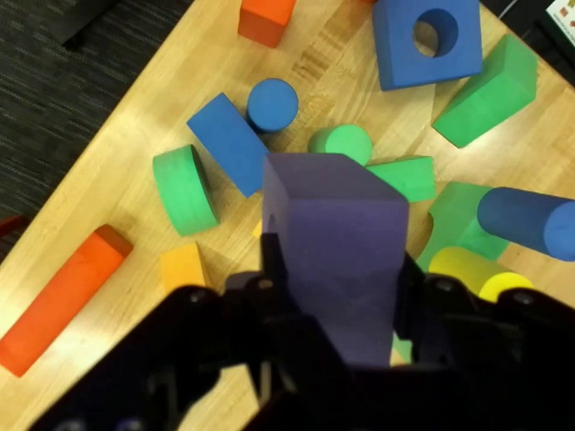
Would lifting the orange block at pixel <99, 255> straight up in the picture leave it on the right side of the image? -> no
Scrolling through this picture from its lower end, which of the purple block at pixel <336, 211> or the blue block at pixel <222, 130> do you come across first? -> the purple block
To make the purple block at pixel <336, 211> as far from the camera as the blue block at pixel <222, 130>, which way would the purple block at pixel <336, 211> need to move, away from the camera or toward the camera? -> away from the camera
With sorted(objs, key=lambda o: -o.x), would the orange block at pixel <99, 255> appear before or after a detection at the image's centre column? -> after
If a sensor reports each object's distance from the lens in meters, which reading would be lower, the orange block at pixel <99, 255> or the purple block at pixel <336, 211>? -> the purple block
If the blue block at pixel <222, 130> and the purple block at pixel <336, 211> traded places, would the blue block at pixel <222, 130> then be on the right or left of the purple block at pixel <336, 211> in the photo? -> right
